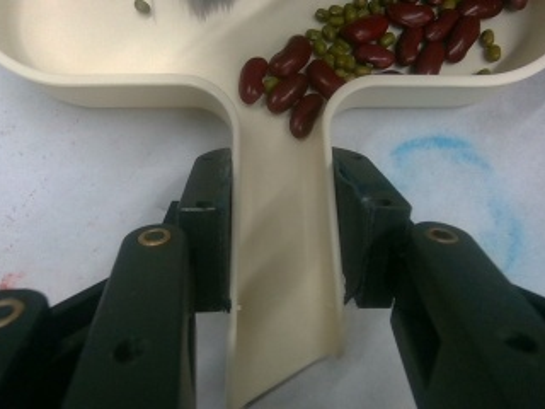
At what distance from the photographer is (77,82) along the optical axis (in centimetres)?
9.2

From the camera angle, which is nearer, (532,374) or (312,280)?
(532,374)

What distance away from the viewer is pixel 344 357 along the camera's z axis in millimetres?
102

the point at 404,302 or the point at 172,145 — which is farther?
the point at 172,145

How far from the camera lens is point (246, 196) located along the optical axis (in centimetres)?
10.5

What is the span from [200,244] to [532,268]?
0.098m

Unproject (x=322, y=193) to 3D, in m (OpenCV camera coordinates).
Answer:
(0.013, -0.003, 0.100)

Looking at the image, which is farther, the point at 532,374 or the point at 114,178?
the point at 114,178

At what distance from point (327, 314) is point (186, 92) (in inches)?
2.73

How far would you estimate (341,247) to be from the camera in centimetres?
9.1

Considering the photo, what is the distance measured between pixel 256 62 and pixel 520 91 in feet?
0.282

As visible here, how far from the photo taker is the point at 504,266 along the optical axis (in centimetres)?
11.0

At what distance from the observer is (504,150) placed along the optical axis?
0.117 m

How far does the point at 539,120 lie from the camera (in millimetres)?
120

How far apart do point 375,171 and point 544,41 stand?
0.065 metres

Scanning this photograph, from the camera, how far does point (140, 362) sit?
1.72 inches

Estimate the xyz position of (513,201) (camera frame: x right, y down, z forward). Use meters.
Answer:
(0.073, -0.001, 0.114)

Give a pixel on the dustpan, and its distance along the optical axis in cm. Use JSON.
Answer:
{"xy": [283, 256], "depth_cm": 10.1}
